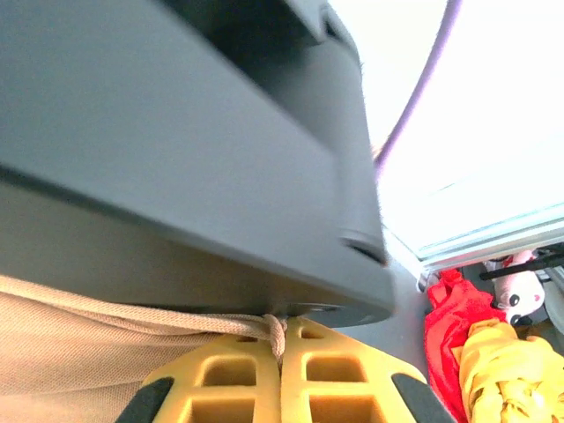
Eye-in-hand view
<question>Distance of point (441,102) from the lens?</question>
<answer>467 millimeters</answer>
<question>What's the straight distance from point (468,195) over to point (441,102)?</question>
<answer>165 millimeters</answer>
<question>Say which is nearer to the lens: point (478,24) or point (533,272).</question>
<answer>point (478,24)</answer>
<question>depth from camera for point (468,195)</question>
<answer>544 millimeters</answer>
<question>Let me know whether point (410,158) is farther from the camera than 900 millimeters. (yes/no)</question>
<answer>no</answer>
